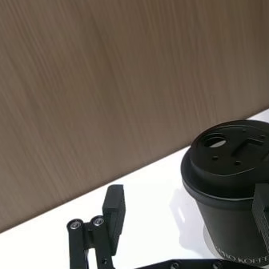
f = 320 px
I want to know how far the cup at (236,212) is from the camera.
=> Roughly 19.0 centimeters.
I'm wondering how far the point at (151,162) is from the cup at (236,212).
=> Close to 21.7 centimeters.
How far does the camera sit from the point at (78,30)?
=> Maybe 32.2 centimeters.
Quick one: the point at (266,106) nearer the lens than the point at (65,19)? (yes/no)
=> No
Which is the closer of the two, the point at (151,162) or the point at (139,203)?
=> Pretty sure it's the point at (139,203).
distance from the point at (65,19) to the point at (139,203)?
=> Best guess: 20.2 centimeters.
Of the two, the point at (224,225) and the point at (2,121), which is closest to the camera?
=> The point at (224,225) is in front.
